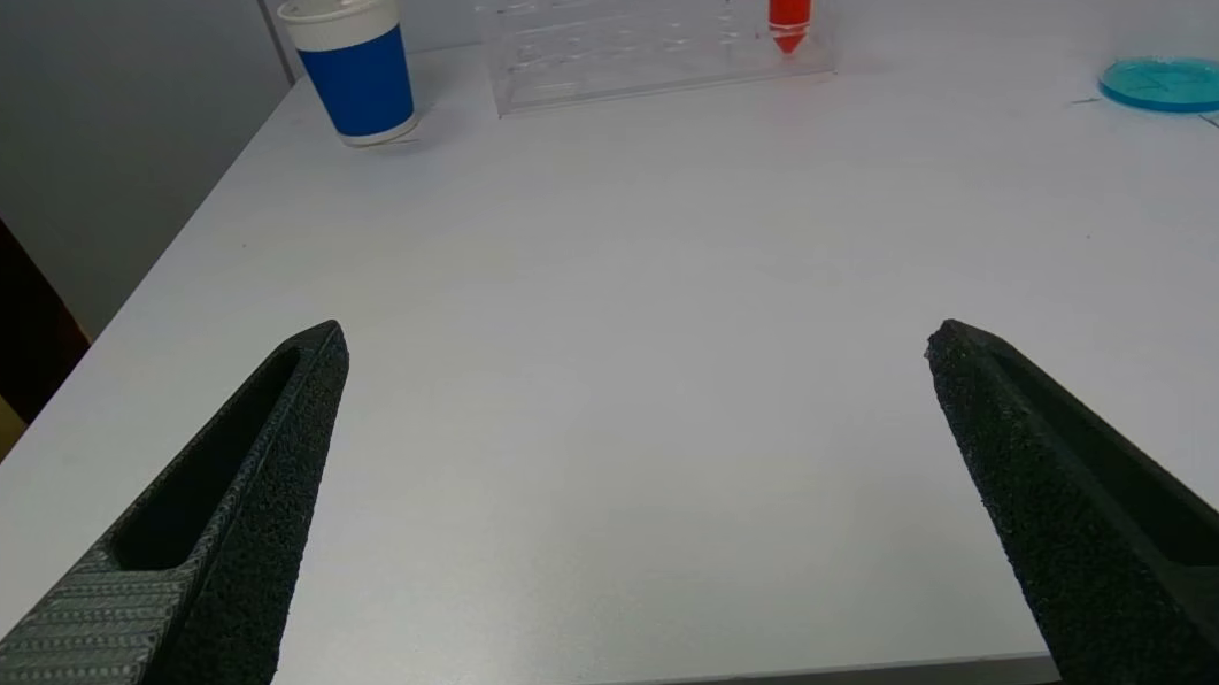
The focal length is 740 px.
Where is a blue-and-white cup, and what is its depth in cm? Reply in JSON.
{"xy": [341, 18], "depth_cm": 46.7}
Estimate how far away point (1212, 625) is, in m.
0.066
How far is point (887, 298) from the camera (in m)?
0.324
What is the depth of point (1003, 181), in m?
0.381
